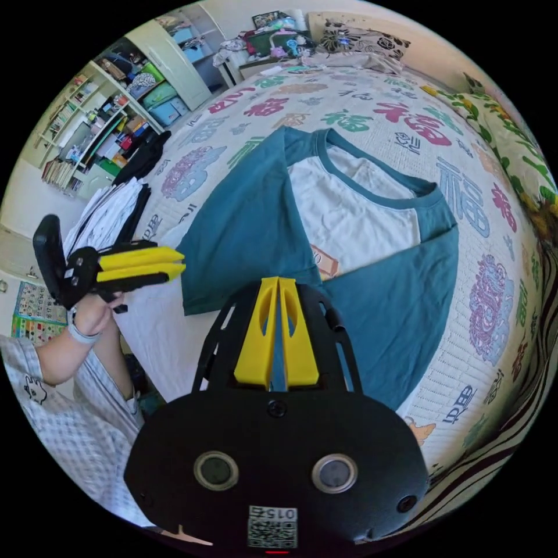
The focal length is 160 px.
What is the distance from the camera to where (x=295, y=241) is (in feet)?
0.563

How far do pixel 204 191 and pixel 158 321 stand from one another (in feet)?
0.737

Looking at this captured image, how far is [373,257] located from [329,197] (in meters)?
0.085

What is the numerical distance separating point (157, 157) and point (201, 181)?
30.2cm

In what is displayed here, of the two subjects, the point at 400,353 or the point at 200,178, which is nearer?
the point at 400,353

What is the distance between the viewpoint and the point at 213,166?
9.52 inches

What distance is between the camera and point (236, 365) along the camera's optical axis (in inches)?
2.45

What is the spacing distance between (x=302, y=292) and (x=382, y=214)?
0.140 metres

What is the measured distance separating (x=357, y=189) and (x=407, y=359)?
0.647ft

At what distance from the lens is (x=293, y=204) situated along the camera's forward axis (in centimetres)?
17.7

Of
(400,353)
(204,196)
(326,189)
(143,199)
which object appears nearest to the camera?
(400,353)

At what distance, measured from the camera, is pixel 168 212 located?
0.820 ft

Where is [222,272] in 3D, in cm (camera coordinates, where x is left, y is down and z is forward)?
(7.2, -1.4, 19.3)

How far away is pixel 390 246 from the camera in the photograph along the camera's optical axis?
0.486ft

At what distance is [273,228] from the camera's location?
184 millimetres

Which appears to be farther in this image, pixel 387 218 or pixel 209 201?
pixel 209 201

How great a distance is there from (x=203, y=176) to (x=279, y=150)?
0.498ft

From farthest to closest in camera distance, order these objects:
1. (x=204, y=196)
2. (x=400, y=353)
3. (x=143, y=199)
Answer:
(x=143, y=199), (x=204, y=196), (x=400, y=353)

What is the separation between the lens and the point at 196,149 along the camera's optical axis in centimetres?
27.7

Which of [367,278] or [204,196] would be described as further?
[204,196]

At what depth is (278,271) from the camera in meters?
0.176

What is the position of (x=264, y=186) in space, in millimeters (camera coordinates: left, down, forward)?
(21, -127, 192)

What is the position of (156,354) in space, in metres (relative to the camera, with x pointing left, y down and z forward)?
(0.206, 0.117, 0.207)
